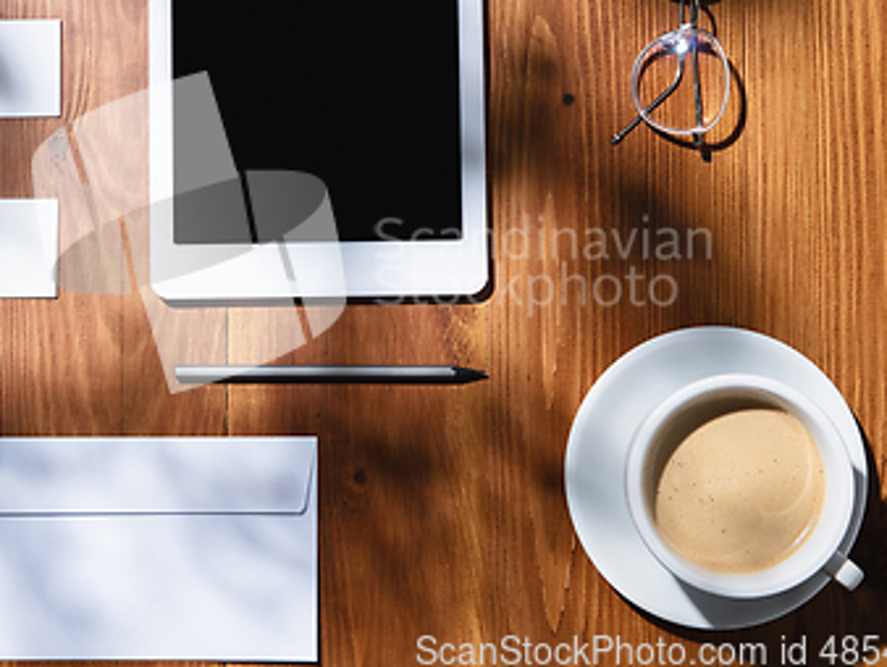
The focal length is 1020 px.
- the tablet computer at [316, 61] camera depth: 0.51 meters
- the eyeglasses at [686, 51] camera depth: 0.52 meters
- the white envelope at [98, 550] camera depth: 0.51 meters
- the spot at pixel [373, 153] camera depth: 0.51 meters
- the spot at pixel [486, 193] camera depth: 0.52 meters
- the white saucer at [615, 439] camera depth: 0.50 meters
